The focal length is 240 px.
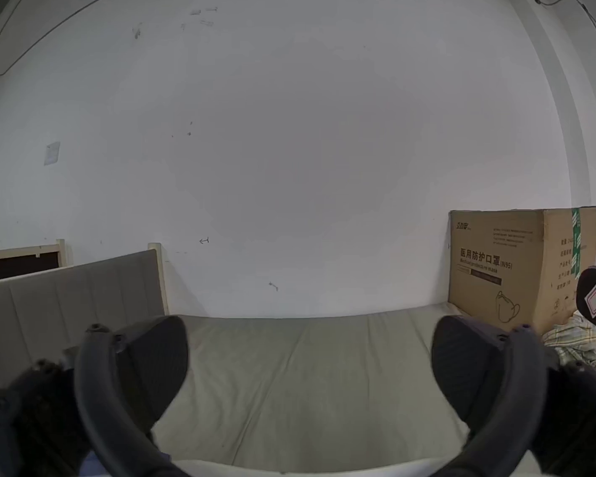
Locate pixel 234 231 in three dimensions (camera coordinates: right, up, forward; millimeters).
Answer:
(-304, 30, 1117)

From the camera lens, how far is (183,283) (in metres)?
1.153

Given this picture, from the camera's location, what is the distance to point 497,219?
28.80 inches

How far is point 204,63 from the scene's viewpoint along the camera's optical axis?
1.025 meters

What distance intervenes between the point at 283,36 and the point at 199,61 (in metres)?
0.498

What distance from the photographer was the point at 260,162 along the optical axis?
1079 mm

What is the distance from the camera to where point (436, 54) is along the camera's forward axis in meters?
0.955

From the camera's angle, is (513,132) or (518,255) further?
(513,132)

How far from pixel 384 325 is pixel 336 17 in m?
1.665

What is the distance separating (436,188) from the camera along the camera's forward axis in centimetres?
106.1

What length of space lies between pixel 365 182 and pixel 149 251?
43.32 inches

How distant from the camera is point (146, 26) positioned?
0.988m

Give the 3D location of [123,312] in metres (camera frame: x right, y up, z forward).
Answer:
(-0.689, -0.315, 0.768)

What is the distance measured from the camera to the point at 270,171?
3.548 ft

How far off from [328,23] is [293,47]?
0.274 metres

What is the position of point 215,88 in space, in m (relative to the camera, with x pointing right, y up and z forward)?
(-0.448, 0.776, 1.041)

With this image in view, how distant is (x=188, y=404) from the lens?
0.513 meters

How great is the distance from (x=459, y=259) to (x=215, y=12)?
203.4 centimetres

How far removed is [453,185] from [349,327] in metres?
0.882

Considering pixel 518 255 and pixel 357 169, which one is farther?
pixel 357 169

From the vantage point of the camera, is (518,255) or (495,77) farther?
(495,77)
